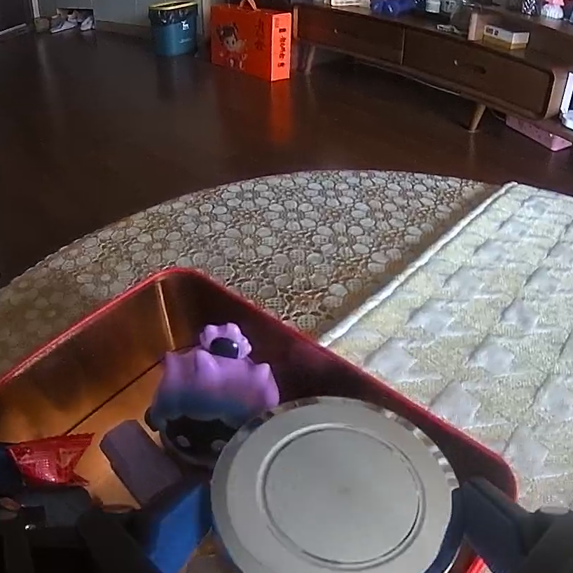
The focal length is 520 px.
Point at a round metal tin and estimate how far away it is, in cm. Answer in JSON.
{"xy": [328, 493], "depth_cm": 13.5}
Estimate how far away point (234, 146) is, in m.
1.568
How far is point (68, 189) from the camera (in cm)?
140.0
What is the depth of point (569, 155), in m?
1.663
